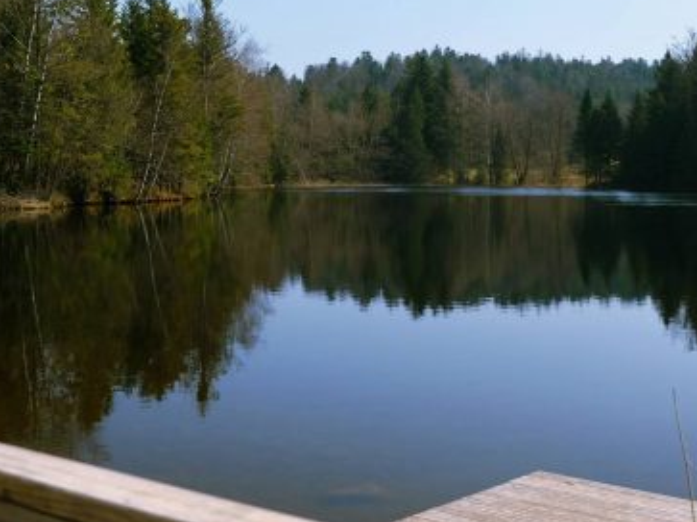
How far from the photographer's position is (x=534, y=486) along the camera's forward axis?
7.93 metres

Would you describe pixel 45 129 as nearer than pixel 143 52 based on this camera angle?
Yes

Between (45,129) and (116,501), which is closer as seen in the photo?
(116,501)

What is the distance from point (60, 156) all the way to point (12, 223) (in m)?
7.70

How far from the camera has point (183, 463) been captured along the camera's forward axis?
29.7ft

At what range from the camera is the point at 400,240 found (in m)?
32.2

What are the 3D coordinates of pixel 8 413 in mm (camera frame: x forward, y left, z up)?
(10580, 3266, -1456)

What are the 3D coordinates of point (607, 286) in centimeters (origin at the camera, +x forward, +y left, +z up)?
(2147, -523, -51)

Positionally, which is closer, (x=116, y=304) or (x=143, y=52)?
(x=116, y=304)

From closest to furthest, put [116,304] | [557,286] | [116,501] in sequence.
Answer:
[116,501]
[116,304]
[557,286]

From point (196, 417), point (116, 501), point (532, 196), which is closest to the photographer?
point (116, 501)

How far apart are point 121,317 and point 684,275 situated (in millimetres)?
12111

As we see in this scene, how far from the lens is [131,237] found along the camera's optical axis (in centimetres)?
3104

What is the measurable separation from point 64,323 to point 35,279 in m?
4.89

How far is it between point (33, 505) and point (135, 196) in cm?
4960

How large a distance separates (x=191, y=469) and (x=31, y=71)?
34831 mm

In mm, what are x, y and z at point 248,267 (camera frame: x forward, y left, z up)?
(24177, 2228, -132)

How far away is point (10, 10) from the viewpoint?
40.6 m

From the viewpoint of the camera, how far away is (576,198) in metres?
64.8

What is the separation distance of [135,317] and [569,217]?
2961 cm

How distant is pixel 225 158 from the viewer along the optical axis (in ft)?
202

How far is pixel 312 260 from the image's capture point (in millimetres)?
26448

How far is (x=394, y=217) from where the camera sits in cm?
4373
